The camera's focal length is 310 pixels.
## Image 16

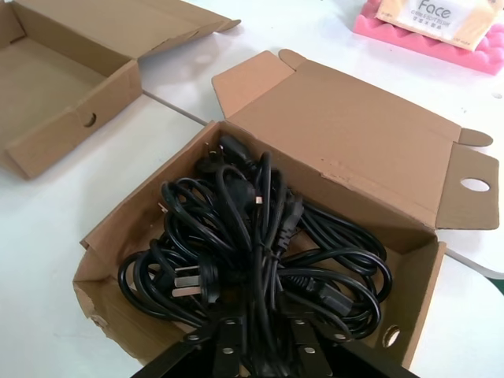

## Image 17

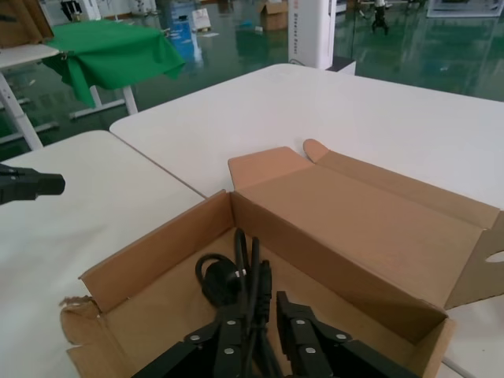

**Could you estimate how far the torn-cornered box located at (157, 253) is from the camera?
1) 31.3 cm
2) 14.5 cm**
1) 31.3 cm

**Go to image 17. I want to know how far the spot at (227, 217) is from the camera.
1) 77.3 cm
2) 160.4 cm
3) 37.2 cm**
3) 37.2 cm

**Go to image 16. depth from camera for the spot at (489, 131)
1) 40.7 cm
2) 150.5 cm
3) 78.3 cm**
1) 40.7 cm

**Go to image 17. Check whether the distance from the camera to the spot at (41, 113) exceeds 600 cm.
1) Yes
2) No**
2) No

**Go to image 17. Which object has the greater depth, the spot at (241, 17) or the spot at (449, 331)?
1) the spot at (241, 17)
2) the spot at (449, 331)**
1) the spot at (241, 17)

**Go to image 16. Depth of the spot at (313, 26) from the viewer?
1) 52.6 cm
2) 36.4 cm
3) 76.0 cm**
1) 52.6 cm

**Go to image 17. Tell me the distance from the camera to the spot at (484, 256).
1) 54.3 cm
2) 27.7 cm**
2) 27.7 cm

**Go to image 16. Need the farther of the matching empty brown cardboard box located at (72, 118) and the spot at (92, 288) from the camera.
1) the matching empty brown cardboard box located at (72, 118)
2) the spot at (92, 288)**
1) the matching empty brown cardboard box located at (72, 118)

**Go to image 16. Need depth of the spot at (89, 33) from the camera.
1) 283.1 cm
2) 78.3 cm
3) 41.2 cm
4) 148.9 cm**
3) 41.2 cm

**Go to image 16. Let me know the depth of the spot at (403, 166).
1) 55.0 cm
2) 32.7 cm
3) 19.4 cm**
2) 32.7 cm

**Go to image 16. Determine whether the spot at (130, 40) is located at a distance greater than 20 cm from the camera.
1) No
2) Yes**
2) Yes

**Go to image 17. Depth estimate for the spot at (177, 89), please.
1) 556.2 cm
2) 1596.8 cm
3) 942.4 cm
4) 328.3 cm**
4) 328.3 cm

